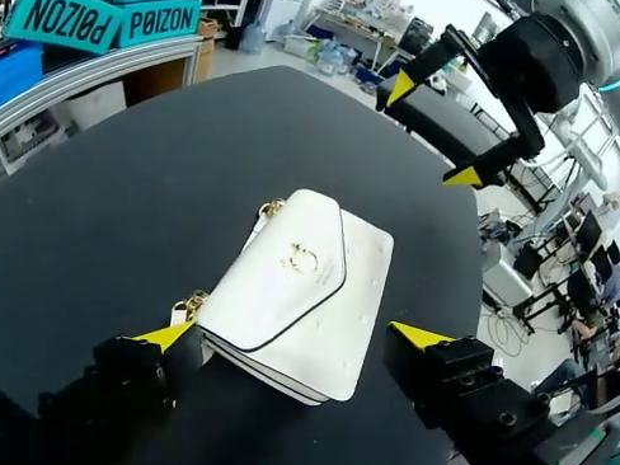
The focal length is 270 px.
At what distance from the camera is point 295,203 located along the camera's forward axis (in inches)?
11.86

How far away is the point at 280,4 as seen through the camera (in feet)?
9.397

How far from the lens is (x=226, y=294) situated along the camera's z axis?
8.17 inches

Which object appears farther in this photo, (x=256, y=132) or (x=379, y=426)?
(x=256, y=132)

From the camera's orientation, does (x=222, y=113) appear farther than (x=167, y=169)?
Yes

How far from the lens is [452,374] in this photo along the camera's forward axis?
6.6 centimetres

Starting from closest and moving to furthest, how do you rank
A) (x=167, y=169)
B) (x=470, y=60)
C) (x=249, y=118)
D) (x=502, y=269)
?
(x=470, y=60) < (x=167, y=169) < (x=249, y=118) < (x=502, y=269)

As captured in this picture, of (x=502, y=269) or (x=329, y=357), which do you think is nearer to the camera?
(x=329, y=357)

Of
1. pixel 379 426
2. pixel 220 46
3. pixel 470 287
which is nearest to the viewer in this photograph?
pixel 379 426

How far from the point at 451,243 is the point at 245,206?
384 millimetres

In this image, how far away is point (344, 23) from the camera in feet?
11.211

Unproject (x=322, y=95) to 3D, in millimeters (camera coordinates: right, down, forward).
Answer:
(37, -373, 670)

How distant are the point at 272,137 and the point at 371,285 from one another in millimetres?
318

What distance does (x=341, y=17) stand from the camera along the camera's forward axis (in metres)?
3.367

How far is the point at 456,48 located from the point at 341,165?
0.316 meters

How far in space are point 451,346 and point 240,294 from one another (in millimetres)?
170

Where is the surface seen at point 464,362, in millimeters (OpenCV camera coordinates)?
(49, 40, 67)

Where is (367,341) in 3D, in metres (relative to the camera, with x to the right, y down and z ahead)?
(0.052, 0.096, 0.221)

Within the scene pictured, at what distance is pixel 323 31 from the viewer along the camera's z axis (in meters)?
3.571

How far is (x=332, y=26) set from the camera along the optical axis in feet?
11.677

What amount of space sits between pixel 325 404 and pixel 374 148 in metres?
0.516

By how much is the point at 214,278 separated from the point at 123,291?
0.096m

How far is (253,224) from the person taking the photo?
12.73 inches
